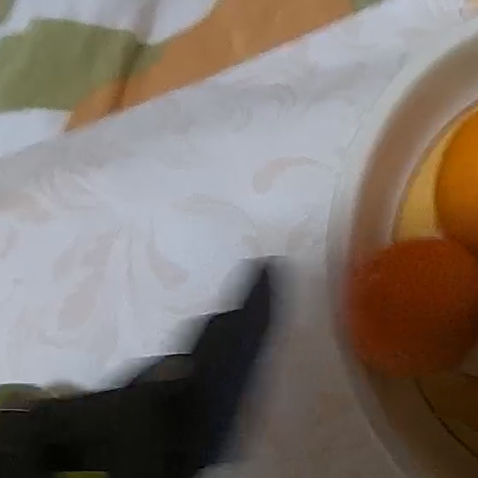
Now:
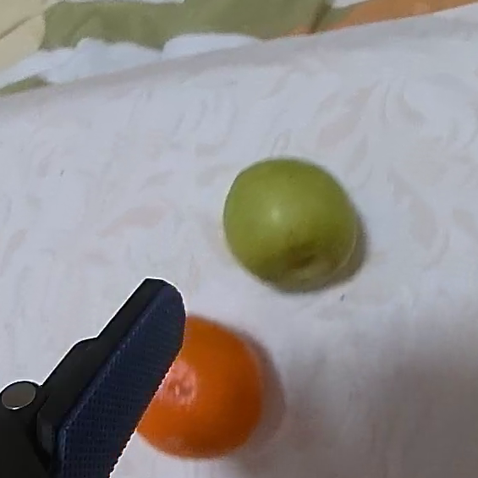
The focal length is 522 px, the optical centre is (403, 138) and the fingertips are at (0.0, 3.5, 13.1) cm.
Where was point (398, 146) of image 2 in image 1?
[152, 319]
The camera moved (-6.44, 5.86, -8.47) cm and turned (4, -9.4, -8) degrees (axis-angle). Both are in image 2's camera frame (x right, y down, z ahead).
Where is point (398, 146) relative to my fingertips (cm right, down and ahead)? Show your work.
Same point in image 1: (152, 319)
Lens distortion: too large to triangulate
Depth ~ 24.6 cm
Right of the camera = (x - centre x) * depth / focal length = (398 - 403) * 24.6 / 522 = -0.2 cm
Down from the camera = (y - centre y) * depth / focal length = (146 - 138) * 24.6 / 522 = 0.4 cm
Offset = (right, down, depth) - fingertips = (-0.2, 0.4, 24.6) - (0.0, 3.5, 13.1) = (-0.2, -3.1, 11.5) cm
Between the fingers? no
